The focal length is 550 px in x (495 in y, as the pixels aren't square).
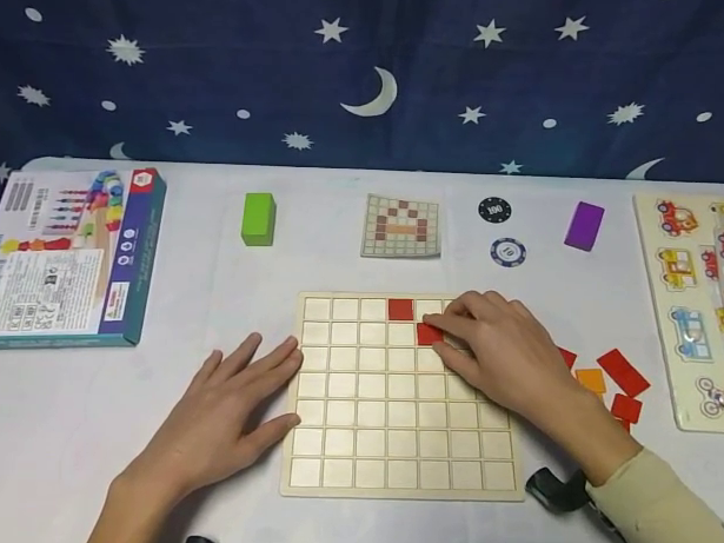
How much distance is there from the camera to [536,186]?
66.4 cm

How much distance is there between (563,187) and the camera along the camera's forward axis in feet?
2.156

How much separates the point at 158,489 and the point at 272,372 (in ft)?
0.487

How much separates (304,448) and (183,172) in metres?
0.396

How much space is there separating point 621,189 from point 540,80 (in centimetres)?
19.8

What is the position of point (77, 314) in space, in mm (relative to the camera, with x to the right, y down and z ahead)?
(-284, 48, 556)

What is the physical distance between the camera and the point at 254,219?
61.2cm

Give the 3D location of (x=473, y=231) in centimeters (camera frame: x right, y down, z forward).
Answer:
(12.9, -5.1, 63.2)

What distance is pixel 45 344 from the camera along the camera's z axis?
557 mm

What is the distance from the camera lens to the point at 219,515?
0.498 metres

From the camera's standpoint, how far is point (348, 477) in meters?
0.510

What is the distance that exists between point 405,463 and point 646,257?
0.365 meters

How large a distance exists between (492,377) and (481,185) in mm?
296

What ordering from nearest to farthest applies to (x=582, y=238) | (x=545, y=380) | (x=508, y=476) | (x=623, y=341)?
(x=545, y=380), (x=508, y=476), (x=623, y=341), (x=582, y=238)

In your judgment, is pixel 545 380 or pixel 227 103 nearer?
pixel 545 380

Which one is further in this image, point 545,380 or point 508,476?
point 508,476

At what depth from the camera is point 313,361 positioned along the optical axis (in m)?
0.561

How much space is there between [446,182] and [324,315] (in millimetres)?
246

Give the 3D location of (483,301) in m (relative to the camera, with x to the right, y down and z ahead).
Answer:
(0.117, 0.032, 0.524)

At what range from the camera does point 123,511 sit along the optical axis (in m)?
0.416

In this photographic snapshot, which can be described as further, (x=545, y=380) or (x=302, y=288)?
(x=302, y=288)

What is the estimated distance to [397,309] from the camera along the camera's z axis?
58.5 centimetres

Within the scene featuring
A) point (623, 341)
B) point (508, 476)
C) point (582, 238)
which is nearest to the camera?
point (508, 476)
